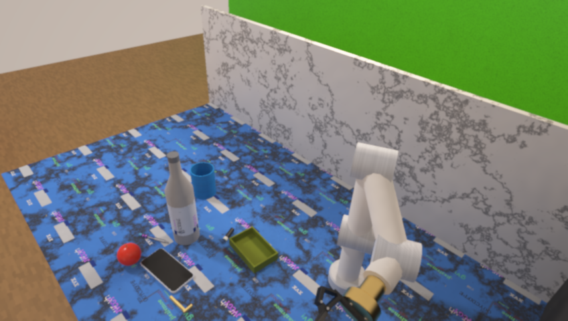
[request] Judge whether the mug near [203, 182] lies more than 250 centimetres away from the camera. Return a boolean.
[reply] false
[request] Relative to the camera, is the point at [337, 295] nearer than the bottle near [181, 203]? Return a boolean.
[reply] true
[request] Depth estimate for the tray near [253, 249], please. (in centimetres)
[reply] around 103.6 centimetres
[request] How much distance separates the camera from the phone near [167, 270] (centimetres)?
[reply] around 95.9 centimetres
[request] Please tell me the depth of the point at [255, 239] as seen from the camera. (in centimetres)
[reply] around 106.7 centimetres
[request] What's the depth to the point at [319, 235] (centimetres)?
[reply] around 109.7 centimetres
